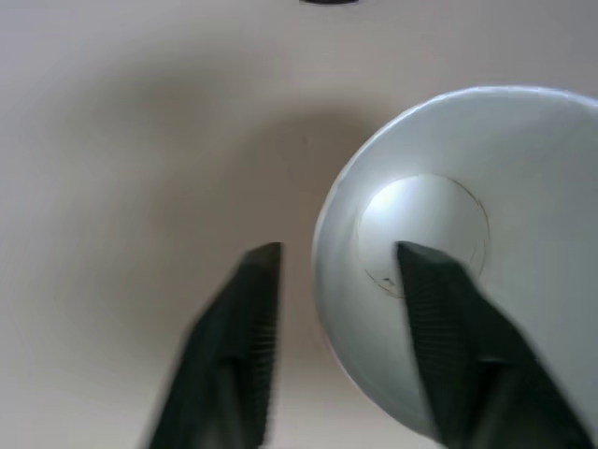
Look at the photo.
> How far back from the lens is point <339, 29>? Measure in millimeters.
166 mm.
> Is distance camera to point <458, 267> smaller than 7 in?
Yes.
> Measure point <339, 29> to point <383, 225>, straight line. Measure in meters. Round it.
0.09 m.
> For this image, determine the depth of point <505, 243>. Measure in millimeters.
139 mm.
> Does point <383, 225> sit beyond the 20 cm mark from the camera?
No.
